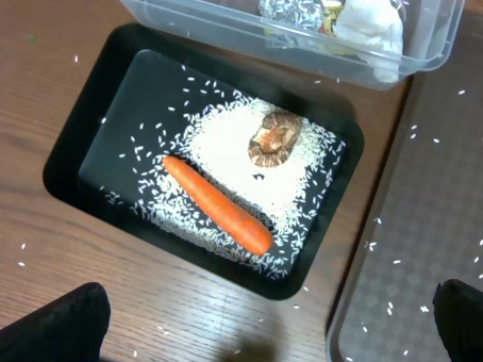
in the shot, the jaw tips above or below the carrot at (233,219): below
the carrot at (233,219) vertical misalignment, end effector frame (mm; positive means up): -113
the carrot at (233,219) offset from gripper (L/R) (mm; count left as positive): 38
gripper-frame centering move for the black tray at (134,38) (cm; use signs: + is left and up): 14.7, 4.4
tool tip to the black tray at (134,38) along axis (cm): 31.9
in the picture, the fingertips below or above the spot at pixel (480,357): above
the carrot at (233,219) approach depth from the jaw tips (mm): 214
